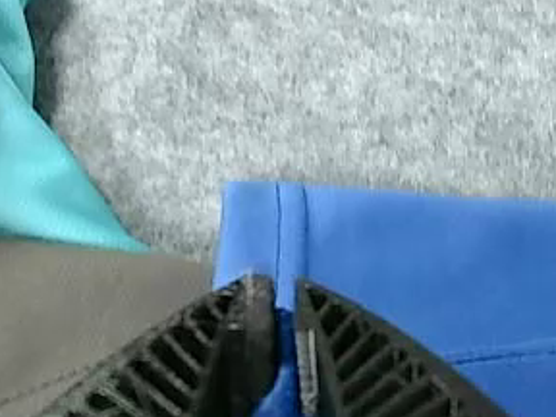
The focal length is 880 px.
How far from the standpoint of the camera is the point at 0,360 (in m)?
0.189

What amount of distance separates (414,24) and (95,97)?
8.5 cm

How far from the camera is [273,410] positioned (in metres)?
0.126

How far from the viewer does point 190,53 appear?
22.8cm

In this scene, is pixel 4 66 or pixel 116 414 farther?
pixel 4 66

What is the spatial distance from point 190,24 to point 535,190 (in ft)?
0.324

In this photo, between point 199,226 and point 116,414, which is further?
point 199,226

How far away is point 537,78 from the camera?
219 mm

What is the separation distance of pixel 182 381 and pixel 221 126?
0.123m

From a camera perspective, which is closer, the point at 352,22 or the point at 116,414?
the point at 116,414

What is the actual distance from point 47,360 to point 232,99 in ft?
0.258

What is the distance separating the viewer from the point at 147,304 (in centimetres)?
19.8

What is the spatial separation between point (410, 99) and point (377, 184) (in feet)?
0.078

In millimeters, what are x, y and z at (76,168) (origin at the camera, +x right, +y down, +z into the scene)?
(-48, -10, 212)

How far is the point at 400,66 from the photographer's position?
223mm

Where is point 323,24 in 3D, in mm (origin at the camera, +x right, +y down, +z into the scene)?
(12, -48, 227)

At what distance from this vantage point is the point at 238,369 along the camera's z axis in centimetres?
12.1

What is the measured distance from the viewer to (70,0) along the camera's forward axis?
234 millimetres

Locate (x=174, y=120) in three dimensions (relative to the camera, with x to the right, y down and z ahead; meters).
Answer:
(-0.027, -0.023, 0.225)

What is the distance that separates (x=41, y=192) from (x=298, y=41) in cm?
7.5

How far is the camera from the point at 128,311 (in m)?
0.197
